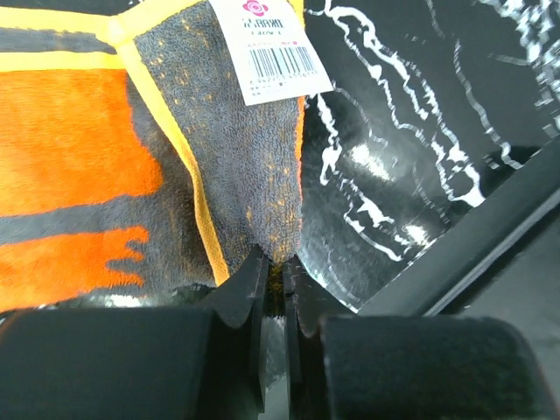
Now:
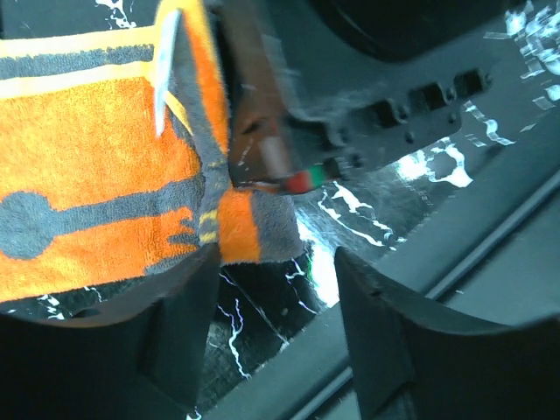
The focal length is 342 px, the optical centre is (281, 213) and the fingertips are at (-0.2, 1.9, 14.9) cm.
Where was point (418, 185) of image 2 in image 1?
[438, 202]
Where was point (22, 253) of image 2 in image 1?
out of view
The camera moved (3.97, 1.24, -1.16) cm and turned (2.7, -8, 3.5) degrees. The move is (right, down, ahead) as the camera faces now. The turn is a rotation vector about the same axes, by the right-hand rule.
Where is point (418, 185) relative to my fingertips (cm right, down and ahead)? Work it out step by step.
Match in image 1: (438, 202)
Lens distortion: small
With the camera's turn undone = (438, 202) rotated by (-2.7, 8, -3.5) degrees = (499, 206)
Shift in x = 499 - 418 = 81 px
Pixels from centre = 499 - 281 = 218 px
Depth = (focal length * move right - pixels from centre * move ahead) / shift = (342 * 3.97 - 218 * (-1.16)) / 81 = (1357.74 - (-252.88)) / 81 = 1610.62 / 81 = 19.9 cm
Right of the camera = (x - centre x) * depth / focal length = (418 - 281) * 19.9 / 342 = 8.0 cm
Down from the camera = (y - centre y) * depth / focal length = (185 - 213) * 19.9 / 342 = -1.6 cm
Offset = (right, down, depth) - fingertips = (8.0, -1.6, 19.9) - (-0.2, 1.9, 14.9) = (8.2, -3.5, 5.0) cm
Between the fingers? no
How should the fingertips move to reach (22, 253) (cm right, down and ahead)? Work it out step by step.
Match in image 1: out of view, so can't triangulate
Estimated depth ≈ 17.5 cm
Right of the camera ≈ -13.4 cm
Down from the camera ≈ 2.1 cm
Offset = (right, down, depth) - fingertips = (-13.4, 2.1, 17.5) - (-0.2, 1.9, 14.9) = (-13.2, 0.2, 2.6) cm
Between the fingers? no
